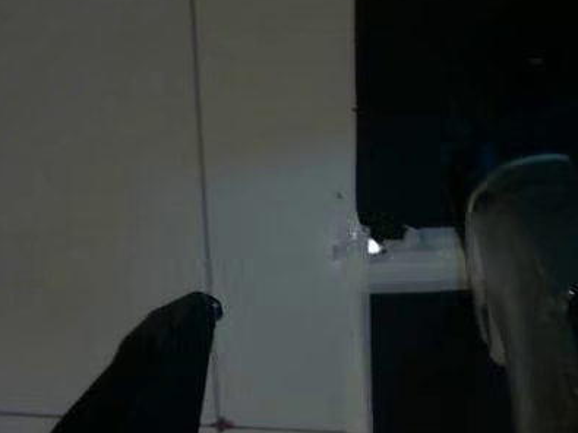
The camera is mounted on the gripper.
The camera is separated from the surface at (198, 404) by 0.101 meters.
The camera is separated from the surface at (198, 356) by 0.101 meters.
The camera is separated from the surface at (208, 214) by 0.546 meters.
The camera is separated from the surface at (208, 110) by 0.529 meters.
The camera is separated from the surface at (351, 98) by 0.502 meters.
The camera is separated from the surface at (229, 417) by 0.580 meters.
